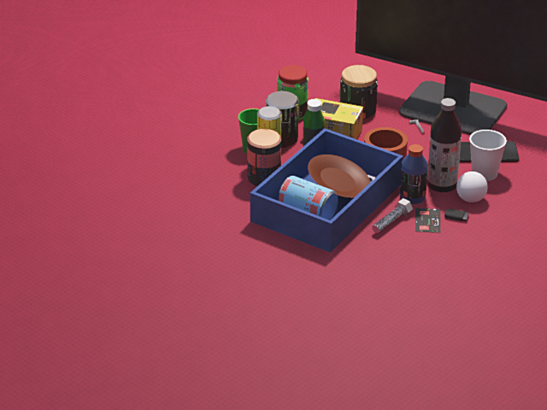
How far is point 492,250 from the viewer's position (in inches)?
143.46

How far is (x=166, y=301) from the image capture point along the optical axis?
349.6cm

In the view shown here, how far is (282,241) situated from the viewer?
3.67 meters

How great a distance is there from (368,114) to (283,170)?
1.227 feet

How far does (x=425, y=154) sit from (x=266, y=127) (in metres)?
0.38

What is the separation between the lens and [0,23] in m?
4.41

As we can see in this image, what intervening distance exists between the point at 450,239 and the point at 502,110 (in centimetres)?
52.3

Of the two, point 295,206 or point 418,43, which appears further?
point 418,43

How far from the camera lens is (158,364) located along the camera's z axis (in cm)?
334.0

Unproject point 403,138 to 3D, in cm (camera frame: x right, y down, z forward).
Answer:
(29.1, -14.8, 390.2)

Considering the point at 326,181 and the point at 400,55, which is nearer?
the point at 326,181

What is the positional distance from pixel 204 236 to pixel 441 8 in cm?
78.3

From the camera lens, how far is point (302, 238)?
12.004 ft

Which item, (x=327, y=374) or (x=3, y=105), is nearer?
(x=327, y=374)

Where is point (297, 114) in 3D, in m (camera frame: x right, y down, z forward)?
(0.055, -0.205, 3.929)

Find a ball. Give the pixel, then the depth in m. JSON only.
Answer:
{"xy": [472, 187], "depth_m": 3.742}

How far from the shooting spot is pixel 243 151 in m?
3.94

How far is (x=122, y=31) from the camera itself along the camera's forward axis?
438.3 centimetres
